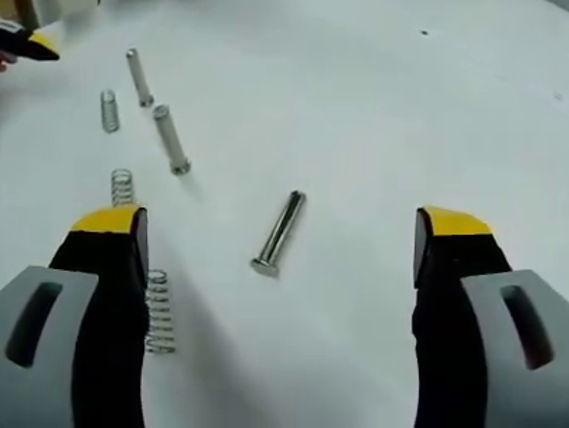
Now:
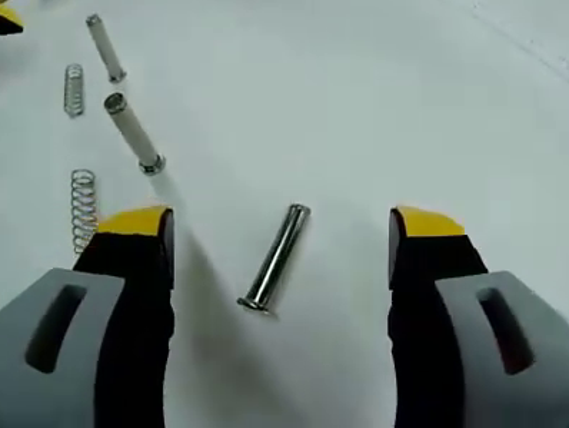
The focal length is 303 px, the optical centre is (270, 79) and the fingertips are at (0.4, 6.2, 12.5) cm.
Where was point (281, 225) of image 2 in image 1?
[285, 206]
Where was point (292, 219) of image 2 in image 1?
[293, 202]
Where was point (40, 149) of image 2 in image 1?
[78, 157]
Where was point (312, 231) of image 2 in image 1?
[309, 211]
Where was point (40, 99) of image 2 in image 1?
[76, 117]
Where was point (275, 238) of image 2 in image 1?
[280, 216]
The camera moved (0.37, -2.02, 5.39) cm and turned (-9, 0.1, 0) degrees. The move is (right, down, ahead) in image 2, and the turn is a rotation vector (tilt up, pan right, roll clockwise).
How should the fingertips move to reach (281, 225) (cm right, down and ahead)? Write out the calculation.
Same point in image 1: (285, 206)
Lens distortion: large, but it has little effect on this depth
With the camera's turn undone = (285, 206) rotated by (9, -0.1, 0) degrees = (284, 153)
Parallax in y = 153 - 225 = -72 px
Pixels from centre = 153 - 79 = 74 px
Depth = (focal length * move down - pixels from centre * move ahead) / parallax = (303 * (-2.02) - 74 * 5.39) / (-72) = (-612.06 - 398.86) / (-72) = -1010.92 / (-72) = 14.0 cm
Right of the camera ~ 0.6 cm
Down from the camera ~ 7.3 cm
From the fingertips = (right, down, depth) - fingertips = (0.6, 7.3, 14.0) - (0.4, 6.2, 12.5) = (0.2, 1.1, 1.5) cm
Between the fingers? maybe
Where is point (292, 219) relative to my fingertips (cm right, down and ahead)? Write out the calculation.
Same point in image 1: (293, 202)
Lens distortion: small
With the camera's turn undone = (293, 202) rotated by (9, -0.1, 0) degrees = (291, 149)
Parallax in y = 149 - 219 = -70 px
Pixels from centre = 149 - 79 = 70 px
Depth = (focal length * move down - pixels from centre * move ahead) / parallax = (303 * (-2.02) - 70 * 5.39) / (-70) = (-612.06 - 377.3) / (-70) = -989.36 / (-70) = 14.1 cm
Right of the camera ~ 1.1 cm
Down from the camera ~ 7.0 cm
From the fingertips = (right, down, depth) - fingertips = (1.1, 7.0, 14.1) - (0.4, 6.2, 12.5) = (0.7, 0.8, 1.6) cm
Between the fingers? no
